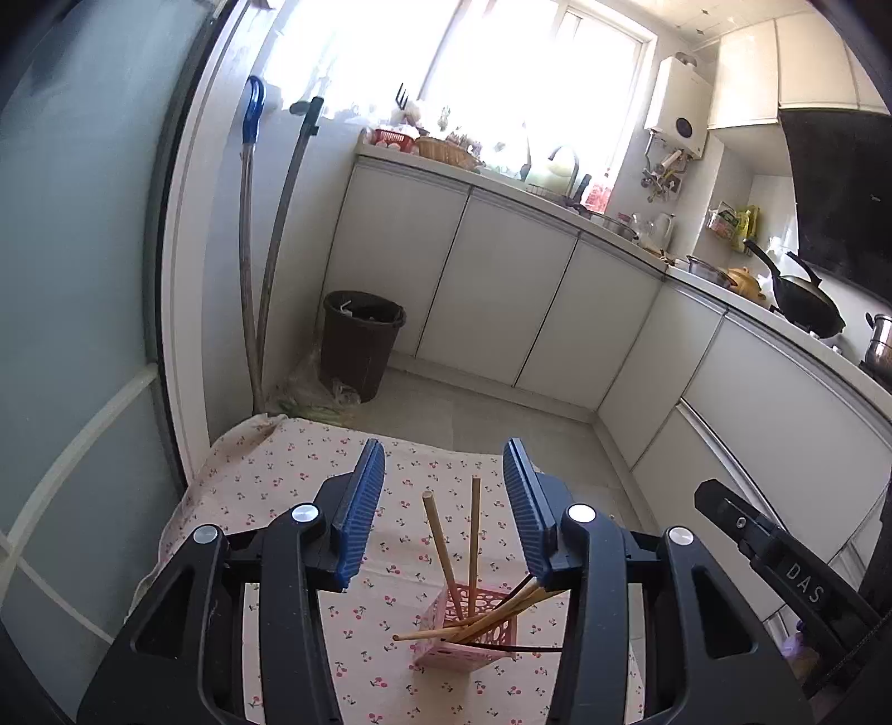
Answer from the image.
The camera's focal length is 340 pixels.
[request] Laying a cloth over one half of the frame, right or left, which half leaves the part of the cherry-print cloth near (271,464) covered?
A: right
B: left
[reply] B
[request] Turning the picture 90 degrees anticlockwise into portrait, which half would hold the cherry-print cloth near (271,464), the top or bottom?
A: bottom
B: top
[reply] A
